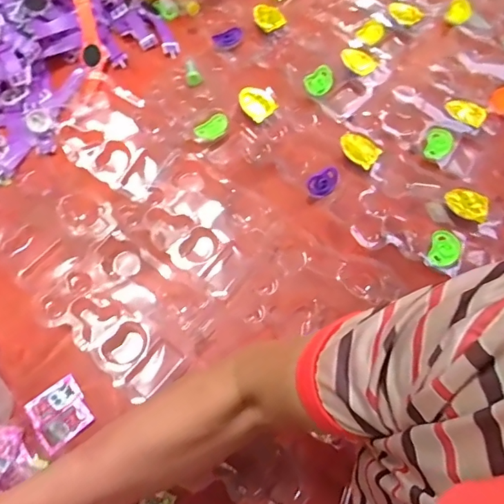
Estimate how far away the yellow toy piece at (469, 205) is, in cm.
57.1
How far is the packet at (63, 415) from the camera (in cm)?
46.7
